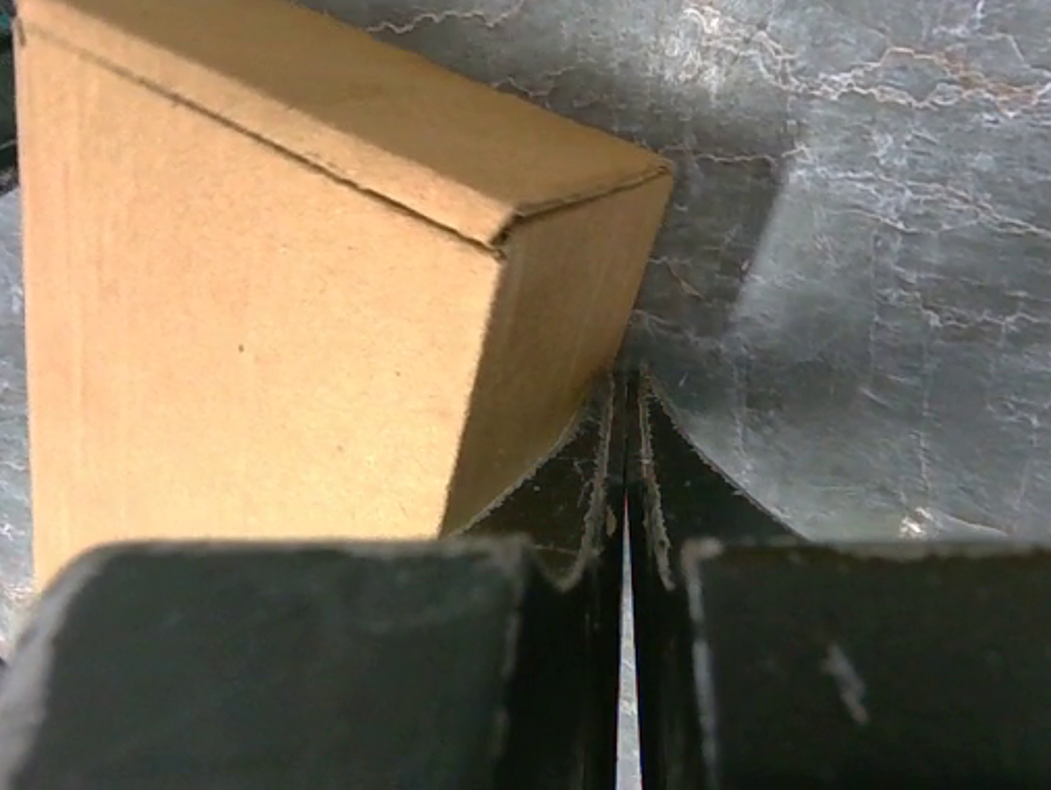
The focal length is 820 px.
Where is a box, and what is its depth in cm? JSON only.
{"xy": [333, 275], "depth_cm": 10.6}
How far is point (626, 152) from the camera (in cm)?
13.1
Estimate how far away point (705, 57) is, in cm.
13.0
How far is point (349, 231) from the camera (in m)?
0.10
